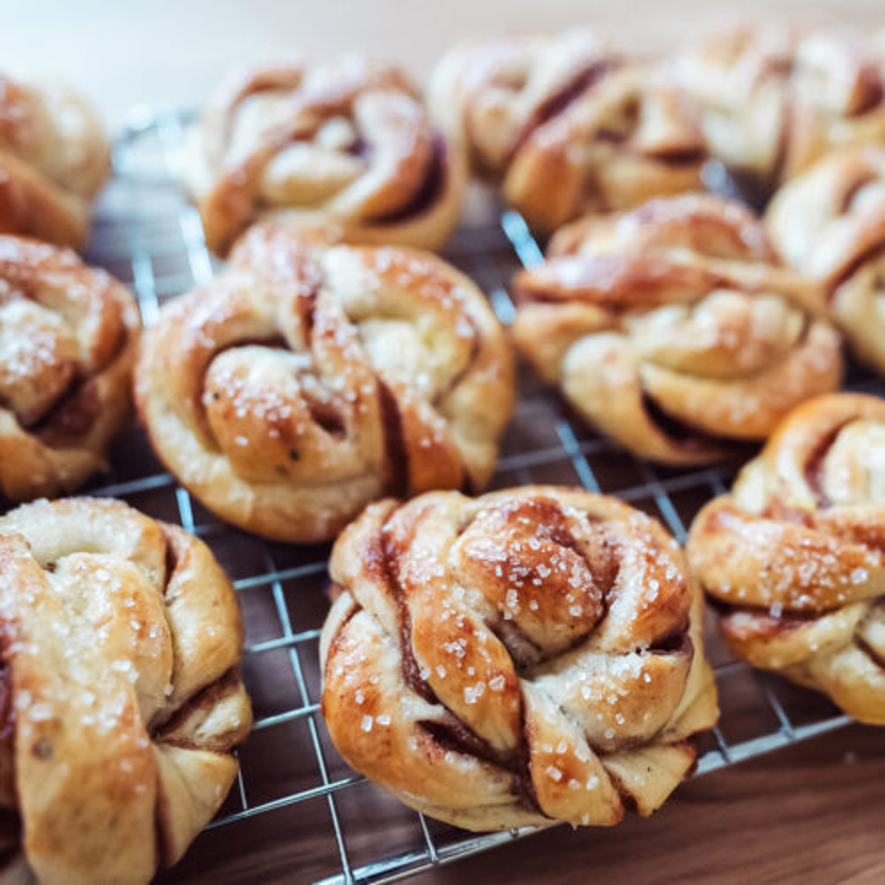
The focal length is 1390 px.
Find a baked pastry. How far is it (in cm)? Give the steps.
Position in the image: (515, 657)
Edges: (328, 618), (714, 703)
Apparent size = √((714 − 328)² + (703 − 618)²) = 395 px
Physical size ≈ 8.7 cm
Depth = focal length × physical size / apparent size = 1390 × 8.7 / 395 = 30.6 cm
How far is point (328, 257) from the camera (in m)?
0.375
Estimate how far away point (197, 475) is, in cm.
34.6
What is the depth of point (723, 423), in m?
0.375
